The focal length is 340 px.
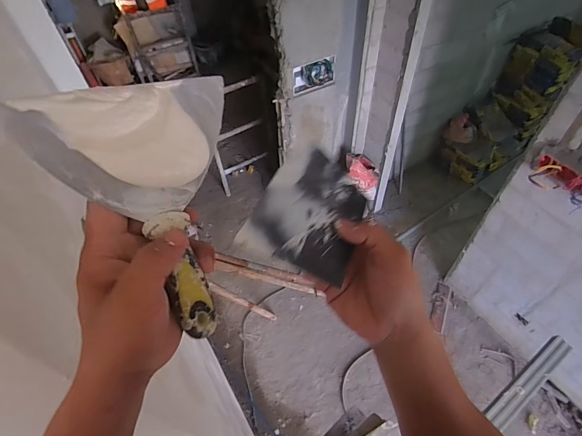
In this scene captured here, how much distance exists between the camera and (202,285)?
0.28 m

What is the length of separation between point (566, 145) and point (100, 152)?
6.951 feet

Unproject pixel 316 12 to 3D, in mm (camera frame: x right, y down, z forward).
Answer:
(164, -1262, 2103)

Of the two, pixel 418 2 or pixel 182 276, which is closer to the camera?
pixel 182 276

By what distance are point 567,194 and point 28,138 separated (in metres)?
2.23

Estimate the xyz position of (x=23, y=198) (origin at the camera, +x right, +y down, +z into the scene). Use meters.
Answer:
(-0.323, -0.023, 0.443)

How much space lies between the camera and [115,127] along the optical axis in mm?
236

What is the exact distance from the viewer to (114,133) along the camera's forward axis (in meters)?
0.24

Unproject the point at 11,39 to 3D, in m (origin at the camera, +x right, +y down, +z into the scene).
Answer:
(-0.900, -0.577, 1.183)

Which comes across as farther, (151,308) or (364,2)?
(364,2)

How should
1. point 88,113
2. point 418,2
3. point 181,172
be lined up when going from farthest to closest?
1. point 418,2
2. point 181,172
3. point 88,113

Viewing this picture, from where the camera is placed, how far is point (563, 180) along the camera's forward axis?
170.8 cm

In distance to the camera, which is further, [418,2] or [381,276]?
[418,2]

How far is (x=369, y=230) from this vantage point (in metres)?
0.30

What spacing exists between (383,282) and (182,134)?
0.674 feet

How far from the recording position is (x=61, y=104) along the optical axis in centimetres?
22.0

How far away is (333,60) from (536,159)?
1.47 metres

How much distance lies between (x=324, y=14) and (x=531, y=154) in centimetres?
149.2

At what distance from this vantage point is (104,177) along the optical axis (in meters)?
0.24

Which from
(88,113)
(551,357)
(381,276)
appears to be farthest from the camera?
(551,357)

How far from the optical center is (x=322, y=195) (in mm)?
324

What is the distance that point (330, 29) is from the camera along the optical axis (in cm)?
225.5

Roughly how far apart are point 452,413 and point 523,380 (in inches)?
59.42
